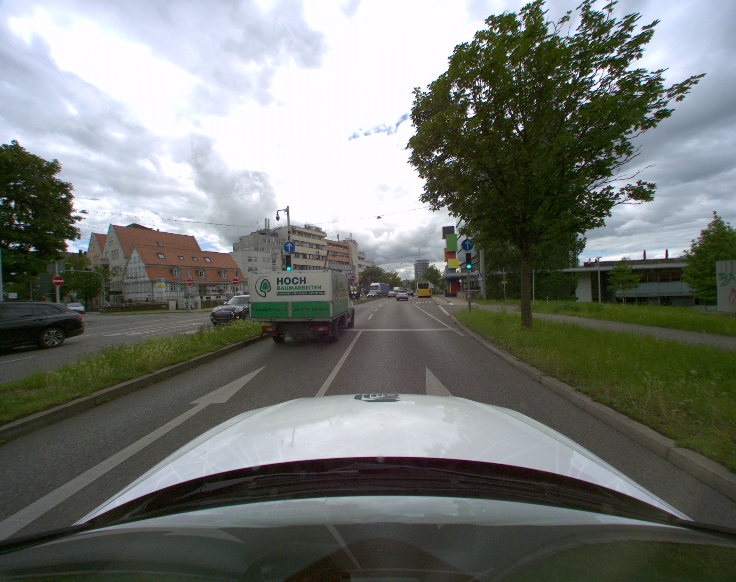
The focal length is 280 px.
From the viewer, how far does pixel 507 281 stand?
91.0ft

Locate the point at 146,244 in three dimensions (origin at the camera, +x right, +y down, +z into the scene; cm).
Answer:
(-4271, -830, 5195)

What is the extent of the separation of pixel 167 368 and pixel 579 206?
10.3 m

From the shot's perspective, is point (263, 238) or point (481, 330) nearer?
point (481, 330)

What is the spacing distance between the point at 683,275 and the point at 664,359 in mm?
29981

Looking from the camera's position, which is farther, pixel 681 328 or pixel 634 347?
pixel 681 328

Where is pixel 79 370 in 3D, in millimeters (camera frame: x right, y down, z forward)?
(-4928, 1348, 4613)

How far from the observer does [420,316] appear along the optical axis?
15.9 meters

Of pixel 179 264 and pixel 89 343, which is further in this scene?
pixel 179 264

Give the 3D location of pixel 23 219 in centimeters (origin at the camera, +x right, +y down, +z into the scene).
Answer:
(-2091, -411, 1649)

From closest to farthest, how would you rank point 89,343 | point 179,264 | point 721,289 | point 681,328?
1. point 681,328
2. point 89,343
3. point 721,289
4. point 179,264

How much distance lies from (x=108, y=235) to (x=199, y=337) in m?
73.1

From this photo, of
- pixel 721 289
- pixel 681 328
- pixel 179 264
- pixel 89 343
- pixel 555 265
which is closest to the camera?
pixel 681 328

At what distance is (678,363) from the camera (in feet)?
13.5

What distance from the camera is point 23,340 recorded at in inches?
302

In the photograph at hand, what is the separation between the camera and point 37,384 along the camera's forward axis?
412cm

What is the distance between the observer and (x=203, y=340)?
7.17m

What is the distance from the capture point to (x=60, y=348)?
27.0ft

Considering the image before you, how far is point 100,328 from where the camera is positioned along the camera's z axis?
9.69 metres

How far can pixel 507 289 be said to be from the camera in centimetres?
2774

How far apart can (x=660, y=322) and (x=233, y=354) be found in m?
13.1

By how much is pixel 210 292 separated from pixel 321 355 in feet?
194

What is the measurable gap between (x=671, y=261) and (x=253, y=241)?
84485 mm
